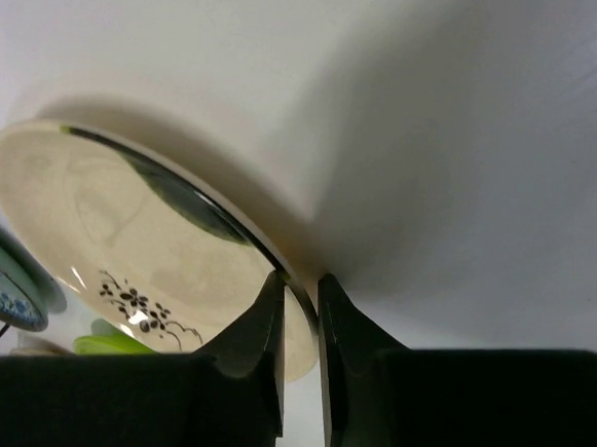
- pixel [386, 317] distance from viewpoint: 6 inches
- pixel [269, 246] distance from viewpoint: 5 inches
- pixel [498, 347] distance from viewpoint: 5 inches
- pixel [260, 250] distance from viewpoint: 5 inches
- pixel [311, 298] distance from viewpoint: 6 inches
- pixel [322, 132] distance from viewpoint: 4 inches
